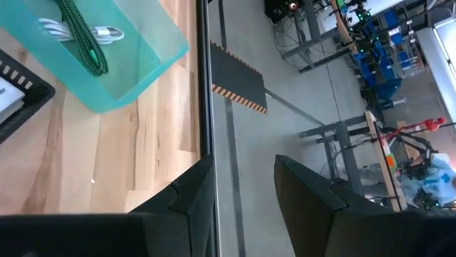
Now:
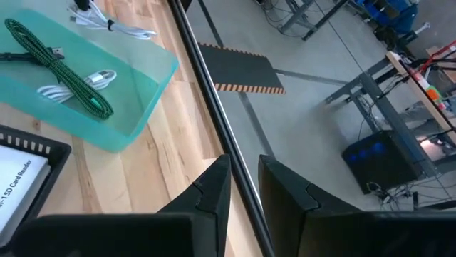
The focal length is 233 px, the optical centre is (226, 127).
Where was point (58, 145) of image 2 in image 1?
[42, 84]
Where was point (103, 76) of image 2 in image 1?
[110, 32]
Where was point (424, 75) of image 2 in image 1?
[389, 142]
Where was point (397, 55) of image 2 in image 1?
[373, 116]
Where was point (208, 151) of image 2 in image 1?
[186, 143]
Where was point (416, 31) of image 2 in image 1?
[394, 102]
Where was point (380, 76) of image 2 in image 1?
[354, 130]
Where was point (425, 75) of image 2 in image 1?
[389, 142]
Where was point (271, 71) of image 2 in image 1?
[262, 89]
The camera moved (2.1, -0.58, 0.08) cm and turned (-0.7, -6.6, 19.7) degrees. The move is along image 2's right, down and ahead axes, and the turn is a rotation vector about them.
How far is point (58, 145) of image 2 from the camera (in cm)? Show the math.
Same point in image 1: (42, 84)
Lens distortion: small
With the camera's turn undone = (42, 84) rotated by (0.7, 6.6, -19.7) degrees = (78, 140)
Parallax in x = 78 - 58 = 20 px
Pixels from centre = 78 - 226 = -148 px
Depth = (focal length * move right - pixels from centre * move ahead) / parallax = (233 * 2.1 - (-148) * 0.08) / 20 = (489.3 - (-11.84)) / 20 = 501.14 / 20 = 25.1 cm
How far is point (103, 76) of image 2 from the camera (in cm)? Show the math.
Same point in image 1: (110, 32)
Lens distortion: small
With the camera's turn undone = (110, 32) rotated by (0.7, 6.6, -19.7) degrees = (117, 72)
Parallax in x = 117 - 103 = 14 px
Pixels from centre = 117 - 226 = -109 px
Depth = (focal length * move right - pixels from centre * move ahead) / parallax = (233 * 2.1 - (-109) * 0.08) / 14 = (489.3 - (-8.72)) / 14 = 498.02 / 14 = 35.6 cm
